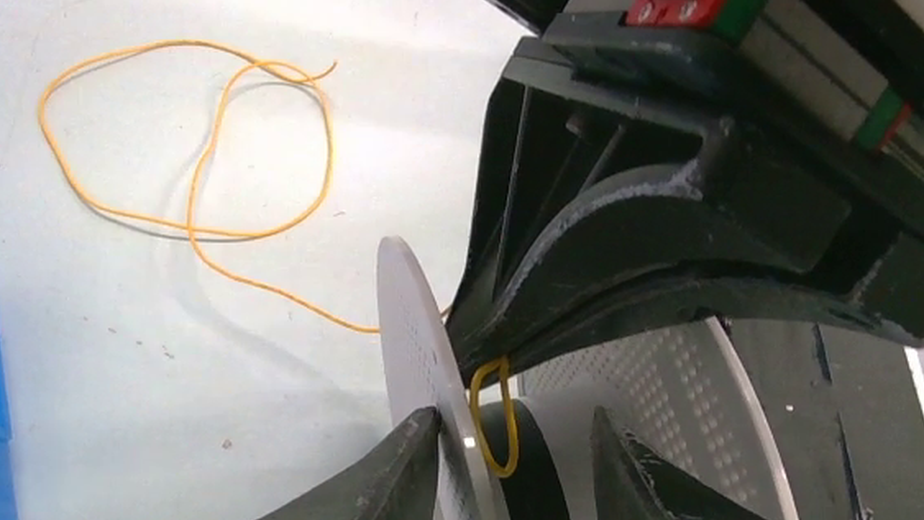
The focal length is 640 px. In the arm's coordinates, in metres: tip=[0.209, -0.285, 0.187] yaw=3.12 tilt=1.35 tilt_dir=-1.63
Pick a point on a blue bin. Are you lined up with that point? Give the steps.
Blue bin: at (4, 506)
Going straight down, the gripper lands at: (495, 464)
Offset right in the image ~ -0.183 m
Offset up in the image ~ 0.007 m (measured parallel to the ground, though from here the point appears below the landing spot)
Image right, in the arm's axes = (cos(yaw), sin(yaw)) = (cos(3.12), sin(3.12)) = (-1.000, 0.022)
Image up, in the arm's axes = (-sin(yaw), cos(yaw)) = (-0.022, -1.000)
Move = offset right * image right + offset up * image up = -0.183 * (-1.000, 0.022) + 0.007 * (-0.022, -1.000) = (0.183, -0.011) m
New position = tip + move = (0.209, -0.285) + (0.183, -0.011) = (0.392, -0.296) m
Length of the move = sqrt(0.183**2 + (-0.011)**2) = 0.183 m
Lined up (within 0.02 m)? 0.183 >= 0.02, so no
